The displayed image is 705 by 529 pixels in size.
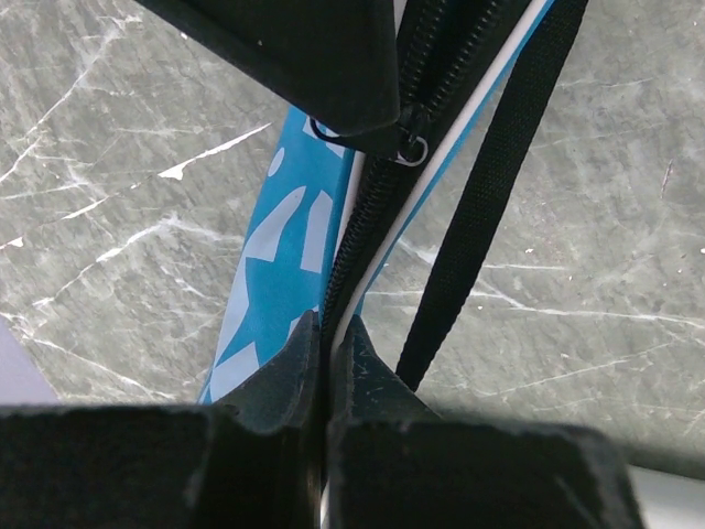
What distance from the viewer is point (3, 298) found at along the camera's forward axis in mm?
461

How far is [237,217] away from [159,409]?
0.314m

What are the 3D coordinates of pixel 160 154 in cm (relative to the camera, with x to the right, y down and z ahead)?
(-13.6, -7.7, 33.7)

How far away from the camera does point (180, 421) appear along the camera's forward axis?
3.4cm

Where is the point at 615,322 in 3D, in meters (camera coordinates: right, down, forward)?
(0.160, 0.035, 0.285)

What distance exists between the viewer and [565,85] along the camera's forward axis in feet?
0.794

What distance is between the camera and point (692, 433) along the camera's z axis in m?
0.300

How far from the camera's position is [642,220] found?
257mm

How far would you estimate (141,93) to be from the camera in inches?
12.62

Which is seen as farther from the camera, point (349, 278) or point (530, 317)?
point (530, 317)

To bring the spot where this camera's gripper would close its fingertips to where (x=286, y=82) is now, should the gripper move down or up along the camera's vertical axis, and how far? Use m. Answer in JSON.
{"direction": "up", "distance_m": 0.048}

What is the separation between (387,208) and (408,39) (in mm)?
36

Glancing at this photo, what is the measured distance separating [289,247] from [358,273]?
2.87 inches

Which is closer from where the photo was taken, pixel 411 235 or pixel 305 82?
pixel 305 82

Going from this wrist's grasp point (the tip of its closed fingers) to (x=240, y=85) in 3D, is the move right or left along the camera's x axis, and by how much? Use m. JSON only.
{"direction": "left", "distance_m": 0.065}

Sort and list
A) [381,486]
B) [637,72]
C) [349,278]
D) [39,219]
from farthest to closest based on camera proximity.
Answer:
[39,219] → [637,72] → [349,278] → [381,486]

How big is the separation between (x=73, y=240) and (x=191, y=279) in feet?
0.374

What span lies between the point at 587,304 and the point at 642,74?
13.1 centimetres

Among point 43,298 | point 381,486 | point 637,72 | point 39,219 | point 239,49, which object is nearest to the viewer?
point 381,486

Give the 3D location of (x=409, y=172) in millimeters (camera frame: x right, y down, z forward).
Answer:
(13, -21, 107)

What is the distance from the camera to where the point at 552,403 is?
323 millimetres

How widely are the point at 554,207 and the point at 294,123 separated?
0.153 meters

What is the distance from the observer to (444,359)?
0.334 metres

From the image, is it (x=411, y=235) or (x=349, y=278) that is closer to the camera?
(x=349, y=278)

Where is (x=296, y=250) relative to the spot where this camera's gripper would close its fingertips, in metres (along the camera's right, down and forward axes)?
(-0.016, -0.023, 0.027)

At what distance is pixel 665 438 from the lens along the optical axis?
0.307 meters

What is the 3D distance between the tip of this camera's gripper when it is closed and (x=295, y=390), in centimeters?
6.3
